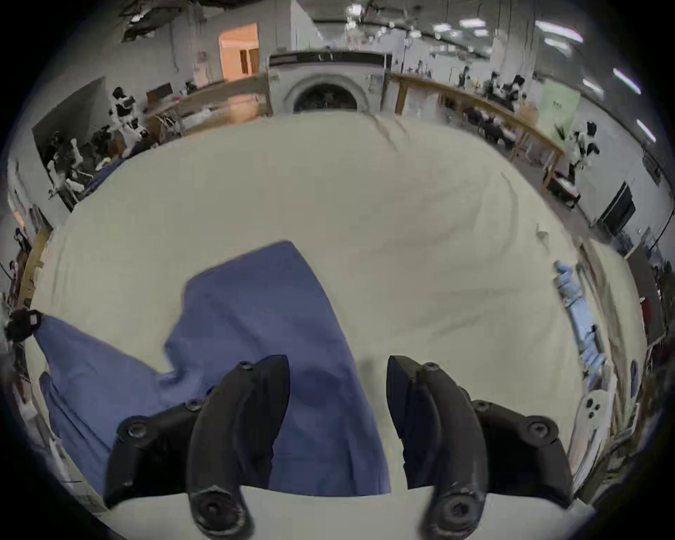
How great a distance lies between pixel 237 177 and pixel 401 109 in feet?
3.435

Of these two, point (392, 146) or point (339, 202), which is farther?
point (392, 146)

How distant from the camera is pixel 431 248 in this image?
0.686ft

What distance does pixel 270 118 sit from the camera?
1.680 feet

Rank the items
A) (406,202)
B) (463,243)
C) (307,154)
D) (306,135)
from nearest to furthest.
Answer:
(463,243) → (406,202) → (307,154) → (306,135)

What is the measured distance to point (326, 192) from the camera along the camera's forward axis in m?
0.257

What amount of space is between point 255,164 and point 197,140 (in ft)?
1.382

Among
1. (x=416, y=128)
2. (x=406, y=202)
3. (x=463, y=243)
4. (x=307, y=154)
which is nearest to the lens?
(x=463, y=243)

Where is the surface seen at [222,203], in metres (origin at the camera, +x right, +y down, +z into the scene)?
(-0.167, -0.097, 0.249)

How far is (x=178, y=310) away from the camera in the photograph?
161 millimetres

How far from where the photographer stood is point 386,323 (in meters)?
0.164

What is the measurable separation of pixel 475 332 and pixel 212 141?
2.294 ft

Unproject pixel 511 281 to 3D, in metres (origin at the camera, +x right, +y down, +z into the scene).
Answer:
(0.219, 0.015, 0.189)

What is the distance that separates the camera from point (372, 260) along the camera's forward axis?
198 millimetres

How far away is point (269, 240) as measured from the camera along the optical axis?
210 millimetres

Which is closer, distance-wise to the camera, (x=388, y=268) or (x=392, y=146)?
(x=388, y=268)

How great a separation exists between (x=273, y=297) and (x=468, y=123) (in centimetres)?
503.5

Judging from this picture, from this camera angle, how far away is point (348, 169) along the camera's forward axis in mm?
292

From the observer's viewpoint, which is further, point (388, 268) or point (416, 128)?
point (416, 128)

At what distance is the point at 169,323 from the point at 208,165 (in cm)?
33.7

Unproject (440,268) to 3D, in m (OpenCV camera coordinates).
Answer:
(0.110, -0.002, 0.195)

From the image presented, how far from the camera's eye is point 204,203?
252 mm

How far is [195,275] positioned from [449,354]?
0.872 ft
